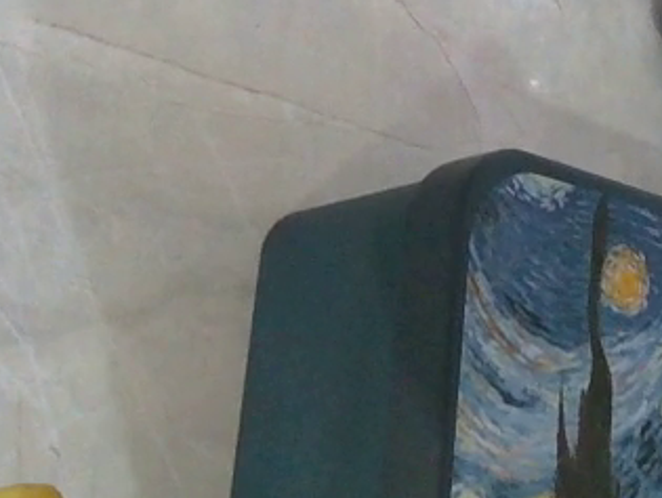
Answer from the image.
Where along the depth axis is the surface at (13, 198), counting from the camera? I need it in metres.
Looks like 0.168 m.

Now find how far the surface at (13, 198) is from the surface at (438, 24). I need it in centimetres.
Looks like 12.0 cm.

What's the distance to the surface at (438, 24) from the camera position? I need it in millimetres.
Approximately 227 mm.

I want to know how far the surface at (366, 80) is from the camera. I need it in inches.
Approximately 8.4 in.

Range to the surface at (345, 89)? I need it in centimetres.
Around 20.9 cm.

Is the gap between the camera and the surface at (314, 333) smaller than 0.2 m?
yes

